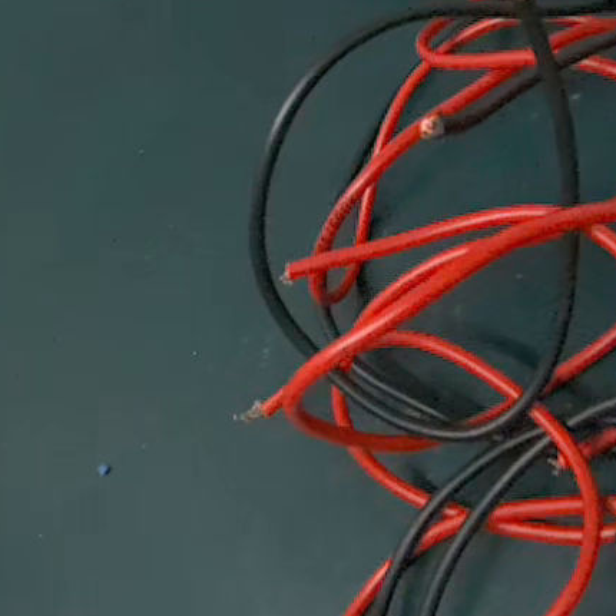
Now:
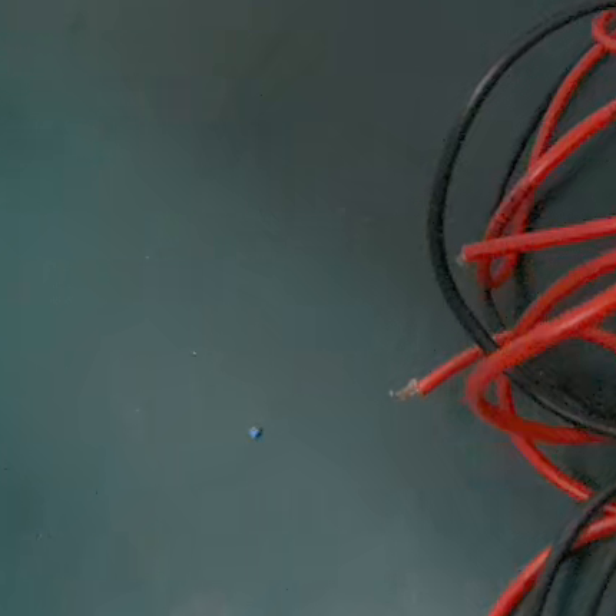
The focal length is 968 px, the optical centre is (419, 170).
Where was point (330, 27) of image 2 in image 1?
[174, 55]
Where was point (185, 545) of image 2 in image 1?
[34, 592]
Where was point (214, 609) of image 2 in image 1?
out of view
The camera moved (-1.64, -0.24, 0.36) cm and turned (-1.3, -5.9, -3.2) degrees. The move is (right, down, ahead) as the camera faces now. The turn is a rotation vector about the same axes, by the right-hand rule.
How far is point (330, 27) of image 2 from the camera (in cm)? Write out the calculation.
In image 1: (174, 55)
Lens distortion: small, but non-square pixels can throw off triangulation
Estimated depth ≈ 32.8 cm
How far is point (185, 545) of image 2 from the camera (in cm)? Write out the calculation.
In image 1: (34, 592)
Lens distortion: small, but non-square pixels can throw off triangulation
Estimated depth ≈ 25.3 cm
